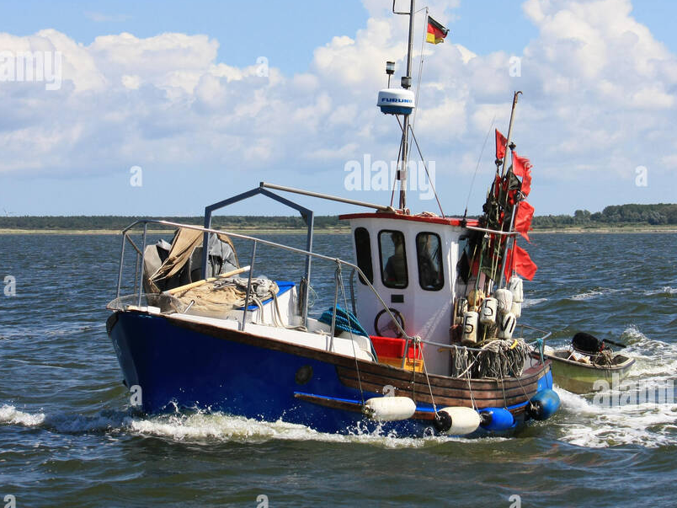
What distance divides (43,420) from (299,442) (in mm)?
4764

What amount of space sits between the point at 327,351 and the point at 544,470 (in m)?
3.56

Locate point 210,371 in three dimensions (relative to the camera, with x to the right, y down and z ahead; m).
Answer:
(-1.78, 1.63, 14.55)

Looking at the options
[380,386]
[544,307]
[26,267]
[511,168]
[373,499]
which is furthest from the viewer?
[26,267]

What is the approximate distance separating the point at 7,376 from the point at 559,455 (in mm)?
12092

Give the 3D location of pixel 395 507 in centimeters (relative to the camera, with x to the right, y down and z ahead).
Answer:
(70, 308, 1266)

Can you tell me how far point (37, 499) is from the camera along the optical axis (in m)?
12.8

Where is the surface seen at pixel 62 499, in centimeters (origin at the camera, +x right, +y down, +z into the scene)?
(-333, 297, 1280)

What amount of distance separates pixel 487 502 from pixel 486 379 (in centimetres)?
371

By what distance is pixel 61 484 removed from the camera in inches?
527

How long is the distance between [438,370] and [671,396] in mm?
6176

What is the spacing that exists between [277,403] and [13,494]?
12.3ft

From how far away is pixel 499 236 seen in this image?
18.1 meters

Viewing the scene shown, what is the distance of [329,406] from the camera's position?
49.3 feet

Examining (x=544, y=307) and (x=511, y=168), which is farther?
(x=544, y=307)

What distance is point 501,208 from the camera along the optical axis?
59.4ft

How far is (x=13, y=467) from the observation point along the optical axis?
46.8 feet

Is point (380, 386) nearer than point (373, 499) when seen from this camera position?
No

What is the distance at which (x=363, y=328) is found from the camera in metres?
16.6

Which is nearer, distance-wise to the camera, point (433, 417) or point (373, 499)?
point (373, 499)

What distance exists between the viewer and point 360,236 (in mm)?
17222

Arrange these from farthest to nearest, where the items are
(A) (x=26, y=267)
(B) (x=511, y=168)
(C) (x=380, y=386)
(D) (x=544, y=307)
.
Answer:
(A) (x=26, y=267), (D) (x=544, y=307), (B) (x=511, y=168), (C) (x=380, y=386)

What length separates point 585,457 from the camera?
1565cm
